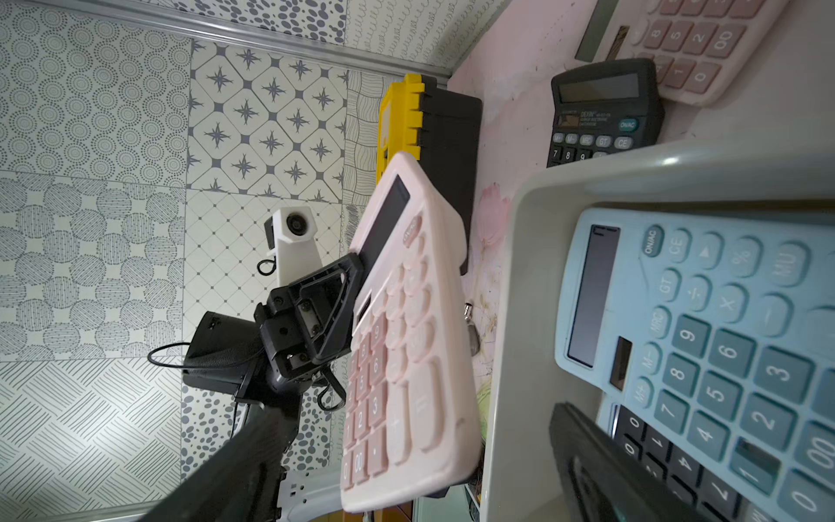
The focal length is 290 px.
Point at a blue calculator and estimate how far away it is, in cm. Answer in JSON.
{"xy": [697, 312], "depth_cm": 15.6}
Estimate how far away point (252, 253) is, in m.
0.694
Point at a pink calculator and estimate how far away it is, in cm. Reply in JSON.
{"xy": [413, 436], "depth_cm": 9.7}
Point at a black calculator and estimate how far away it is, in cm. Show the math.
Pixel: (607, 100)
Edge pixels: (554, 118), (659, 97)
Size in pixels = √((659 - 554)² + (118 - 97)²) = 107 px
True size ≈ 11.1 cm
Depth = focal length · true size / size in pixels = 290 · 11.1 / 107 = 30.1 cm
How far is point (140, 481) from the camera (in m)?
0.670
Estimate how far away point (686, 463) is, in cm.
17.4
